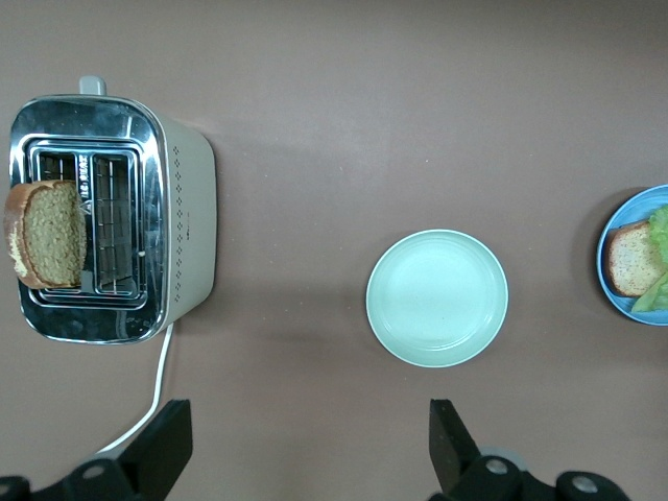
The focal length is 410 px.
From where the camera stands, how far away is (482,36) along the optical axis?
545 millimetres

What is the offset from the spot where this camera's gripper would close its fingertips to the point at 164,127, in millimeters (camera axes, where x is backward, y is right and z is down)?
(-239, -163, -190)

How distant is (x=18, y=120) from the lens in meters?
0.385

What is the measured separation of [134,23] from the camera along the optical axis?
0.546m

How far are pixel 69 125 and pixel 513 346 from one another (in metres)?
0.616

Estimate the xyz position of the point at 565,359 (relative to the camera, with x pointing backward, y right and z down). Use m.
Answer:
(-0.599, 0.340, 0.156)

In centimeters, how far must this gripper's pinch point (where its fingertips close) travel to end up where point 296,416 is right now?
48.7

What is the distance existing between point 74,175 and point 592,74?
2.163 feet

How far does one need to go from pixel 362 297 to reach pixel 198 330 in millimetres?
247

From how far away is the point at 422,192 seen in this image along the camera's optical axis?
0.571 meters

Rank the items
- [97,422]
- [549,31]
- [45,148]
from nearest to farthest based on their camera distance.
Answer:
[45,148] → [549,31] → [97,422]

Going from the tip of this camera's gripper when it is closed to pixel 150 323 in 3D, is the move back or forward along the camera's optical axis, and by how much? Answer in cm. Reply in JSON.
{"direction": "forward", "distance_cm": 24.9}

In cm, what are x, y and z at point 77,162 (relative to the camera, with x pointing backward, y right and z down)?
(-38.8, -25.1, -9.0)

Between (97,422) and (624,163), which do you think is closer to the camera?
(624,163)

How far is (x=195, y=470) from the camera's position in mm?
624

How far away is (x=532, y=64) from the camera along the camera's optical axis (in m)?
0.549

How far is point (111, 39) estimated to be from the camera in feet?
1.799

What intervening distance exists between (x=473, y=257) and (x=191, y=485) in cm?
55.5

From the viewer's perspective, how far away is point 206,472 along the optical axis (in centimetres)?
62.5

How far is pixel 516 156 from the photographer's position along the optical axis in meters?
0.564

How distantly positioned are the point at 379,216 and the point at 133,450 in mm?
488

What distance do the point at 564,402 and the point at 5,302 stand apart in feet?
2.784

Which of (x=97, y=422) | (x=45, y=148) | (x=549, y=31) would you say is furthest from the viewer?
(x=97, y=422)

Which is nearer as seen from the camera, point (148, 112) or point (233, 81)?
point (148, 112)

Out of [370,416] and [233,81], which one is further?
[370,416]

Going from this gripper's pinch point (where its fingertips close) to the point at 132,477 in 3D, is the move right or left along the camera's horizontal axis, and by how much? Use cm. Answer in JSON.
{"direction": "left", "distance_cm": 4.7}

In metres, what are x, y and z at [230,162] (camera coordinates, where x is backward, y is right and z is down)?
(-0.568, -0.151, -0.131)
